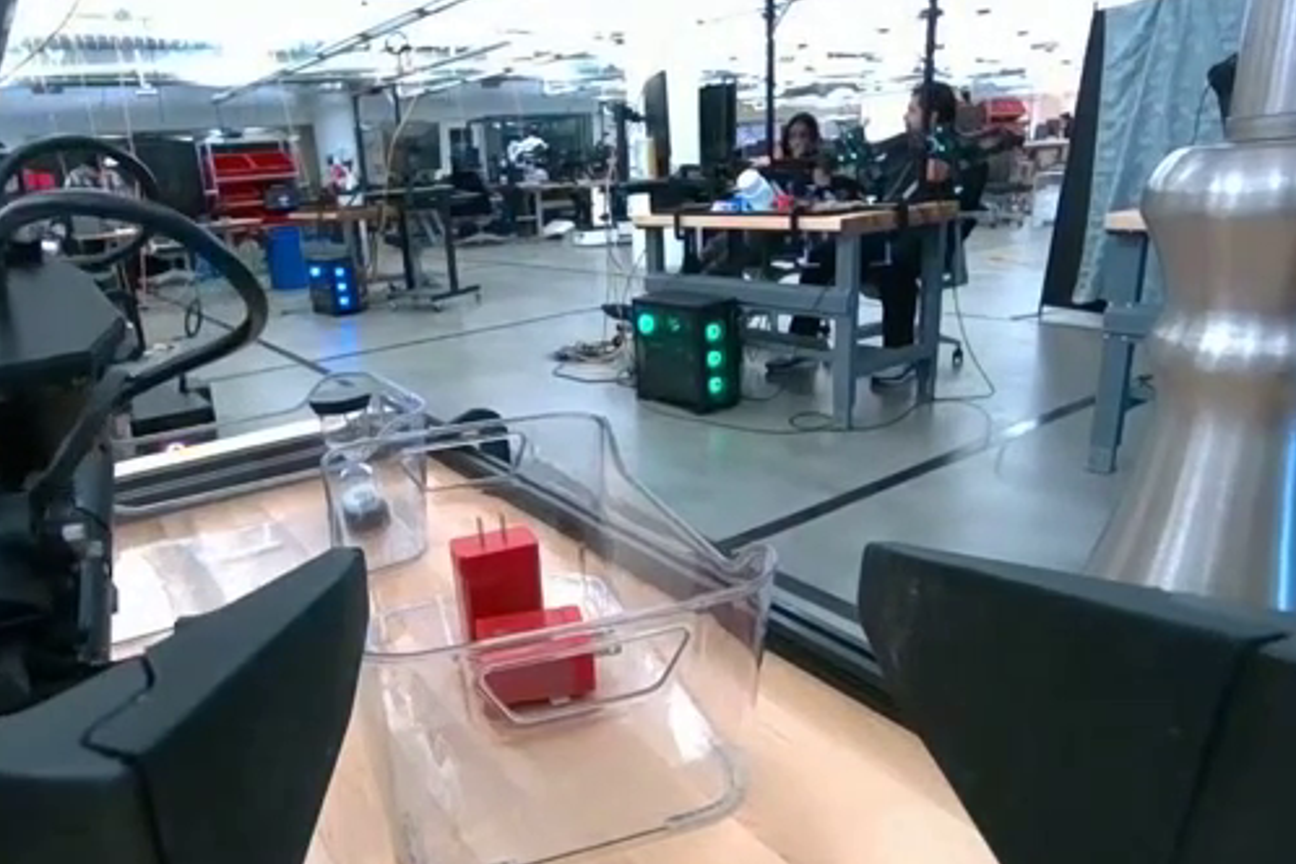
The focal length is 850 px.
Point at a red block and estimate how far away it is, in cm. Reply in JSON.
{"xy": [493, 558], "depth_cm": 46.7}
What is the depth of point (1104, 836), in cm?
6.9
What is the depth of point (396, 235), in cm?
538.9
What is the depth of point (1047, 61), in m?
4.740
